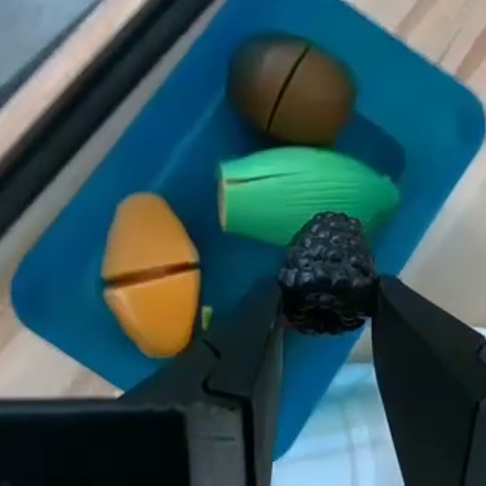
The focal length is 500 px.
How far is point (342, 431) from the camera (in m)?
0.23
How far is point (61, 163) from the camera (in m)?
0.25
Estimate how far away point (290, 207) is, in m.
0.23
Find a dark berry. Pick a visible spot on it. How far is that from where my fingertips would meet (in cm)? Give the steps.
Where the fingertips would meet: pixel (335, 302), depth ~ 11.0 cm
Dark berry: pixel (329, 273), depth ~ 10.1 cm
Forward = object depth - fingertip depth = 10.1 - 11.0 = -0.9 cm
Right of the fingertips ~ -0.2 cm
Down from the fingertips ~ -0.7 cm
Straight-line distance = sqrt(forward**2 + right**2 + down**2) = sqrt((-0.9)**2 + (-0.2)**2 + (-0.7)**2) = 1.2 cm
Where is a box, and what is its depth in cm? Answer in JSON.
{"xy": [410, 83], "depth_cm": 23.4}
